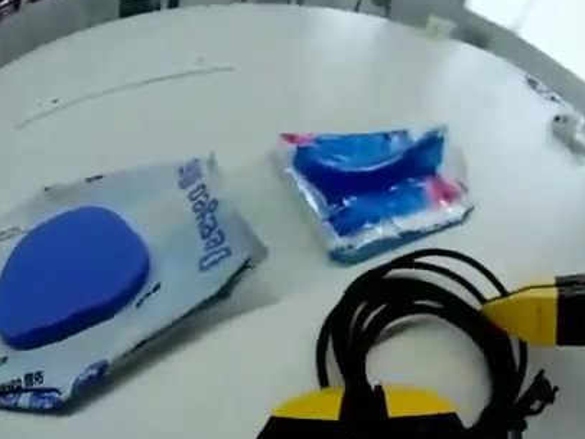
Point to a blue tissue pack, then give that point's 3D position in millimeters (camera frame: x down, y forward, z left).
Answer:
[373,187], at (-22, 194, -52)

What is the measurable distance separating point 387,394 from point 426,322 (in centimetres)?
7.1

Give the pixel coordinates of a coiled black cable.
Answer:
(426, 319)

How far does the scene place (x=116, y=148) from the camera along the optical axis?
0.710 feet

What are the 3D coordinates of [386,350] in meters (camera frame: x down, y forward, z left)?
(0.063, 0.133, -0.044)

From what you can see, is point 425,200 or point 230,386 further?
point 425,200

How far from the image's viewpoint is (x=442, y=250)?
6.52 inches

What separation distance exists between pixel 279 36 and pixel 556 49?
2118mm

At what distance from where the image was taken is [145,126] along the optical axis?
0.783ft

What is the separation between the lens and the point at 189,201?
0.536 feet

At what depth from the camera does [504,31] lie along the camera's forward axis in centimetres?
157.7

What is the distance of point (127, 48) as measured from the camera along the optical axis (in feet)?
1.32

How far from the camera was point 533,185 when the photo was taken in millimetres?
272

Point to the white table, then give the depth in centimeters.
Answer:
(221, 74), 32.4 centimeters

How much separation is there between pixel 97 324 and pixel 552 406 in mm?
256

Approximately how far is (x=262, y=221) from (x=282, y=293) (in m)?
0.05

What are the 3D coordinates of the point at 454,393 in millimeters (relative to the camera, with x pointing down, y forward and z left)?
(86, 118, -77)

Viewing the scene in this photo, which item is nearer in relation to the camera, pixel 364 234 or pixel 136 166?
pixel 364 234

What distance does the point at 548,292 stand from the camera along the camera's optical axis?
4.20 inches

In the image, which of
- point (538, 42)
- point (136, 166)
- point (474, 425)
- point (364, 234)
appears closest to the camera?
point (474, 425)
